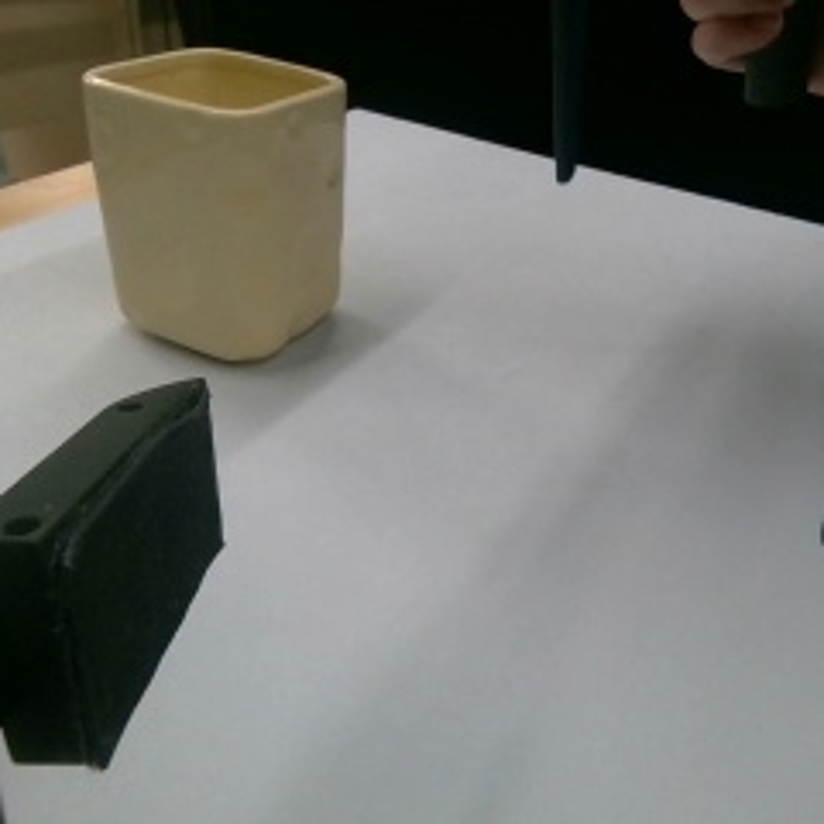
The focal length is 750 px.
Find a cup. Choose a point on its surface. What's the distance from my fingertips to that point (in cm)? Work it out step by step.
Where the fingertips would meet: pixel (509, 461), depth ≈ 11.4 cm
Cup: pixel (218, 121), depth ≈ 26.2 cm
Ahead = object depth − fingertip depth = 26.2 − 11.4 = 14.8 cm
Right of the fingertips ≈ -9.0 cm
Down from the fingertips ≈ -11.0 cm
Total distance = √(ahead² + right² + down²) = √(14.8² + (-9.0)² + (-11.0)²) = 20.5 cm
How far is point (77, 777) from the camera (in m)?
0.18
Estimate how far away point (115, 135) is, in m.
0.28
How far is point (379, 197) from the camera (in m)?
0.50
